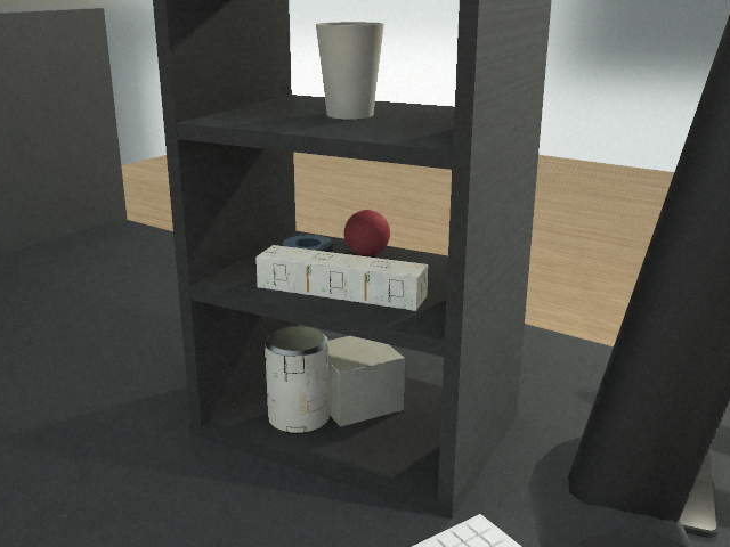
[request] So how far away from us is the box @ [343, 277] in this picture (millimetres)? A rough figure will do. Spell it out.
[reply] Eight hundred twenty-five millimetres
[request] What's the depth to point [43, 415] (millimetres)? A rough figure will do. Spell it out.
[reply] Nine hundred eighty-nine millimetres
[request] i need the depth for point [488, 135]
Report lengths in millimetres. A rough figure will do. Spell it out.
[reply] Seven hundred six millimetres
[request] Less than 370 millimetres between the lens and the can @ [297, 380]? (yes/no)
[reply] No
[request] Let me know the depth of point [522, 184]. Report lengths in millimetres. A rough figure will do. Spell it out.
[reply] Eight hundred thirty-eight millimetres
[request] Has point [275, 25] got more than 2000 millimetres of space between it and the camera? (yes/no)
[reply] No
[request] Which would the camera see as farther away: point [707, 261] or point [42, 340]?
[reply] Point [42, 340]
